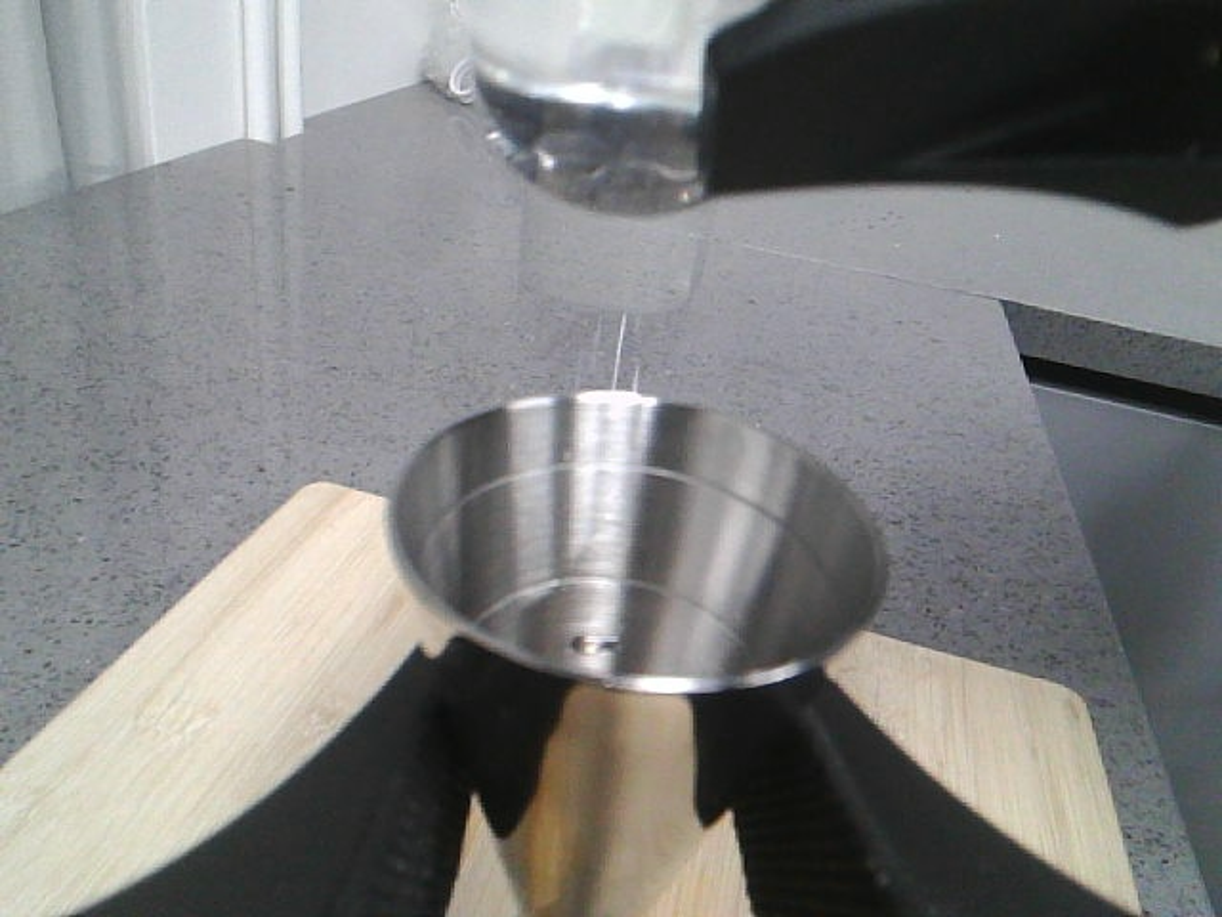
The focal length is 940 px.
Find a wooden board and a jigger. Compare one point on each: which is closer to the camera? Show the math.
Wooden board: at (291, 635), depth ≈ 28.4 cm
Jigger: at (634, 562), depth ≈ 12.0 cm
Compare the depths: 12.0 < 28.4
Closer to the camera: jigger
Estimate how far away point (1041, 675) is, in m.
0.347
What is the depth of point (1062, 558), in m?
0.420
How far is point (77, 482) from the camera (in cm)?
36.1
